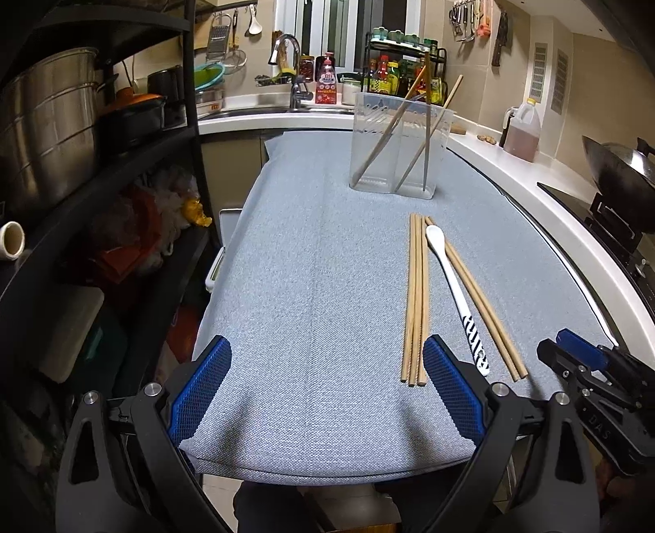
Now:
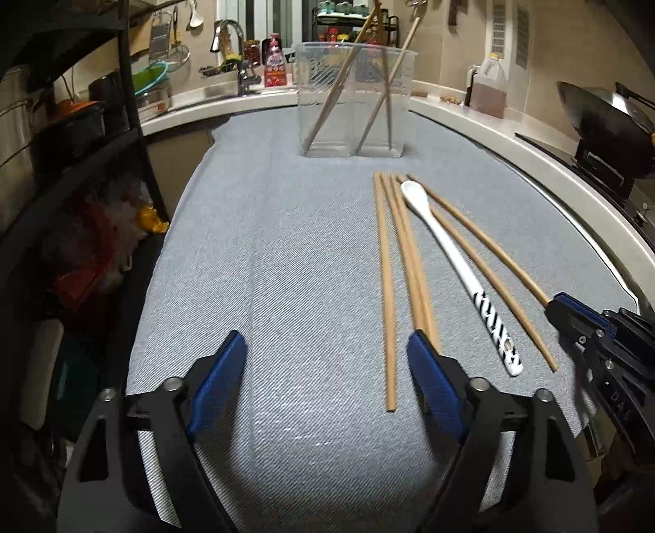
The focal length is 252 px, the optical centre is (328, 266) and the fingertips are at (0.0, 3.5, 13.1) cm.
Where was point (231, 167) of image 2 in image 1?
[290, 187]
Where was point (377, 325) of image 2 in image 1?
[394, 326]
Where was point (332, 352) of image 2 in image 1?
[363, 339]
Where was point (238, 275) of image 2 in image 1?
[302, 279]
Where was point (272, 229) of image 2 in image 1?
[327, 250]
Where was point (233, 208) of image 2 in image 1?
[295, 227]
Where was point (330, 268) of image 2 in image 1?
[367, 285]
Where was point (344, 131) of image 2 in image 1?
[387, 169]
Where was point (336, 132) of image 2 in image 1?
[380, 168]
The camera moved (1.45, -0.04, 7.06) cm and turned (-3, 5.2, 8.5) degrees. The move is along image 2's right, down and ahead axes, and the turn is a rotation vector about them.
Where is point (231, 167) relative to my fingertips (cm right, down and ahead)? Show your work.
Same point in image 1: (290, 187)
Lens distortion: too large to triangulate
Estimated depth ≈ 29.1 cm
Right of the camera ≈ -12.5 cm
Down from the camera ≈ -12.9 cm
Offset = (right, down, depth) - fingertips = (-12.5, -12.9, 29.1) - (0.0, 3.5, 13.1) = (-12.5, -16.4, 16.0) cm
Is that point where the fingertips would close? no
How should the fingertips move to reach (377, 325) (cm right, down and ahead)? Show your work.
Same point in image 1: (394, 326)
Lens distortion: small
With the camera's turn undone = (394, 326) rotated by (3, -5.2, -8.5) degrees = (376, 303)
Disparity in y = 303 - 325 = -22 px
Pixels from centre = 303 - 266 = 37 px
Depth = (focal length · move down - pixels from centre · move ahead) / disparity = (252 · (-0.04) - 37 · 7.06) / (-22) = (-10.08 - 261.22) / (-22) = -271.3 / (-22) = 12.3 cm
Right of the camera ≈ 2.5 cm
Down from the camera ≈ 3.0 cm
Offset = (right, down, depth) - fingertips = (2.5, 3.0, 12.3) - (0.0, 3.5, 13.1) = (2.5, -0.5, -0.8) cm
Is that point where the fingertips would close? maybe
